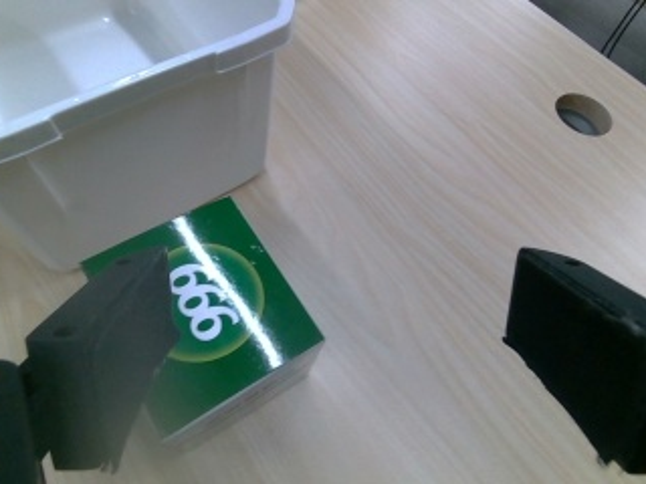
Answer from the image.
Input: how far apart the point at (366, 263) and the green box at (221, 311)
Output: Roughly 12.7 centimeters.
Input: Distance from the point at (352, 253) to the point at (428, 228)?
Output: Looks like 5.8 centimeters.
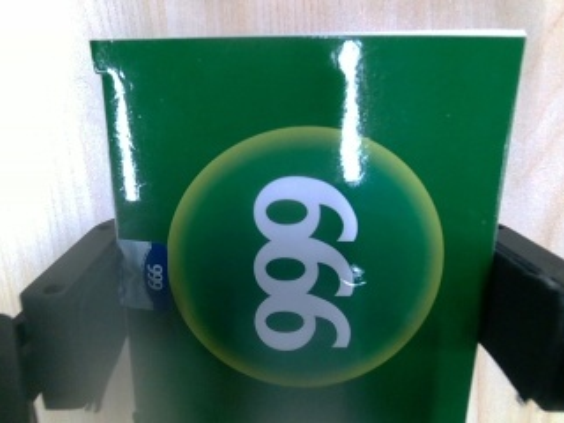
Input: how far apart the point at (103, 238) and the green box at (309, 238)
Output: Roughly 4.4 centimeters.
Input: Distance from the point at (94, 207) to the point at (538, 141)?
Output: Looks like 17.1 centimeters.
